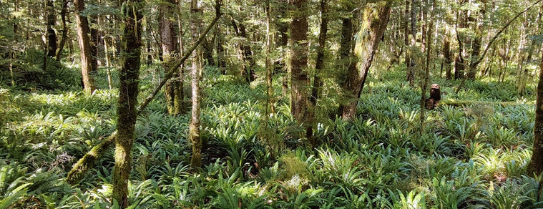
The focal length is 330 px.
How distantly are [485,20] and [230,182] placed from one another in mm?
9221

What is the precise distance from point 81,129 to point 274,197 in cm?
483

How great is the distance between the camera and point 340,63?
17.8ft

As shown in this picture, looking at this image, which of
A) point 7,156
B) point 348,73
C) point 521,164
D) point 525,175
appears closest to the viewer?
point 525,175

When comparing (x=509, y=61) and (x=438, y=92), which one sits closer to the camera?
(x=438, y=92)

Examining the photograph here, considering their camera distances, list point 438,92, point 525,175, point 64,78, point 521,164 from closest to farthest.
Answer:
point 525,175 → point 521,164 → point 438,92 → point 64,78

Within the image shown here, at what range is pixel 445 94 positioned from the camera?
10987mm

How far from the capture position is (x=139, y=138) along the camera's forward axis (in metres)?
7.21

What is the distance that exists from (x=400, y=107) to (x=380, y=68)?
2.32 meters

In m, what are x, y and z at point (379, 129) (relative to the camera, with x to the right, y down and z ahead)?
(2.45, 0.57, 7.17)

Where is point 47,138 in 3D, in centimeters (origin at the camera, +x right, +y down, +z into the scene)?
(-400, 66, 681)

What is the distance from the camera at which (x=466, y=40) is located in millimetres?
15209

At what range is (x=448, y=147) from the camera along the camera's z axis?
643 centimetres

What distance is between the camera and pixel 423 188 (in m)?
4.24

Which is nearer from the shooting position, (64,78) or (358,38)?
(358,38)

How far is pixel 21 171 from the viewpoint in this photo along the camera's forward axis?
4959mm

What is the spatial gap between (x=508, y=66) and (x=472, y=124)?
10599 millimetres

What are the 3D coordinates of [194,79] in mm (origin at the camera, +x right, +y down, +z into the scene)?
(-1025, -342, 5003)

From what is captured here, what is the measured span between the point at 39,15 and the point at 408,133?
18168 mm

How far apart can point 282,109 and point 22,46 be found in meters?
8.90

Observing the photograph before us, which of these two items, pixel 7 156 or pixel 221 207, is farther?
pixel 7 156

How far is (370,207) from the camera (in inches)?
161

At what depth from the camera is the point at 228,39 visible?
7.11 meters
